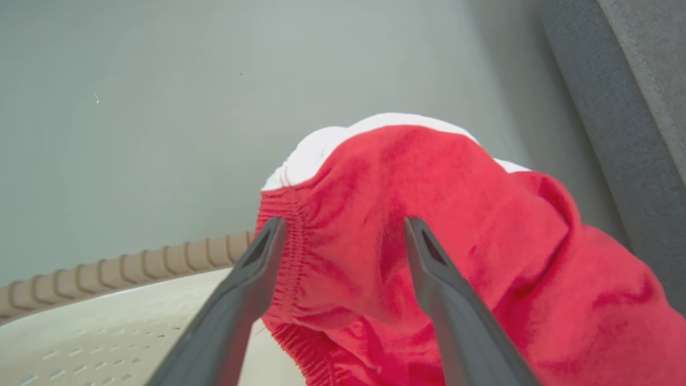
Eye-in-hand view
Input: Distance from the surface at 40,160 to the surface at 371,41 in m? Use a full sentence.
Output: The actual distance between the surface at 371,41 and the surface at 40,160 is close to 0.295 m.
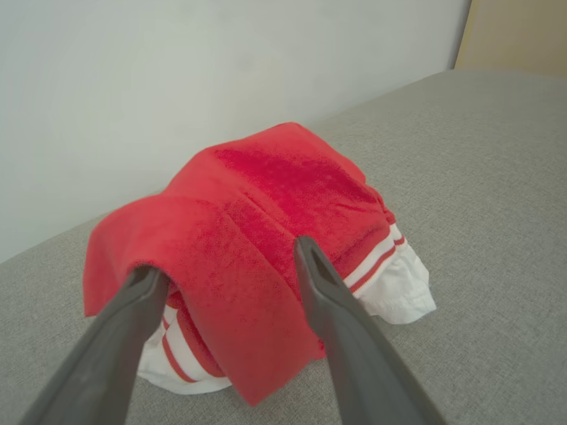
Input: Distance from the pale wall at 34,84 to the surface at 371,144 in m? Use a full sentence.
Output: The actual distance between the surface at 371,144 and the pale wall at 34,84 is close to 0.392 m.
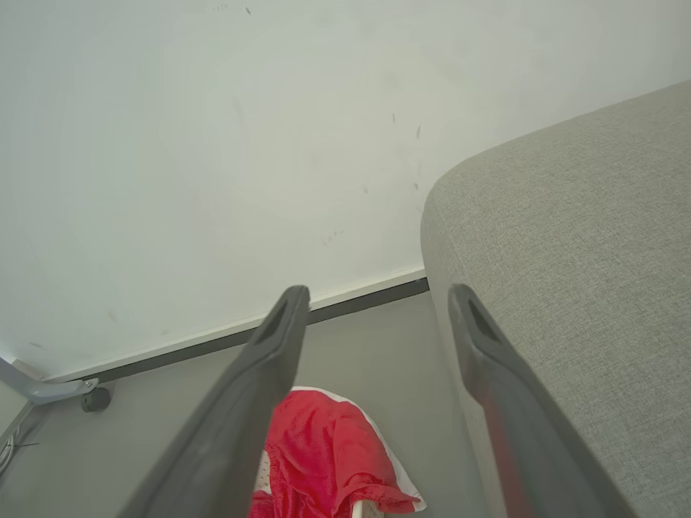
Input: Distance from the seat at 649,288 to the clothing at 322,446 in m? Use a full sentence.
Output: The actual distance between the clothing at 322,446 and the seat at 649,288 is close to 0.412 m.
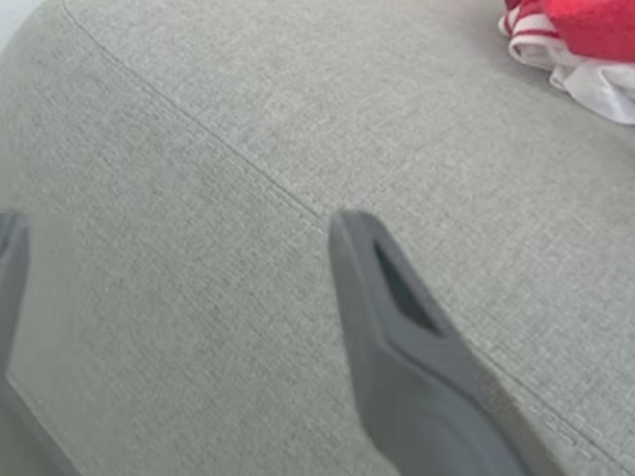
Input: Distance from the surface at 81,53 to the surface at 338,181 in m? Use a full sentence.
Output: The actual distance between the surface at 338,181 and the surface at 81,53 is close to 0.153 m.
